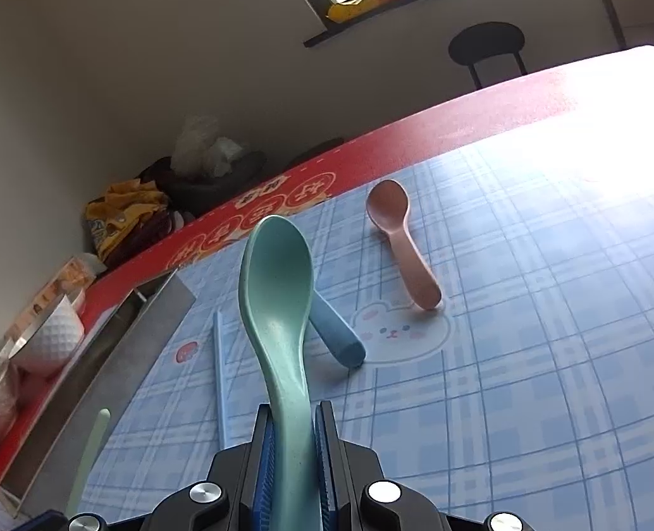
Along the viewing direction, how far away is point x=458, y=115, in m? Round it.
Looks like 0.45 metres.
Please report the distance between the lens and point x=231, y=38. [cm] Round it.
The depth is 112 centimetres.
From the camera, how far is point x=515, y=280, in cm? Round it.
Estimated at 19 centimetres.
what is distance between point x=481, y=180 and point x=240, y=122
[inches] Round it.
roughly 45 inches
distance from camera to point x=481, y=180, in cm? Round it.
Approximately 29 centimetres.
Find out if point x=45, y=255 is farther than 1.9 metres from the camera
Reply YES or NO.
NO
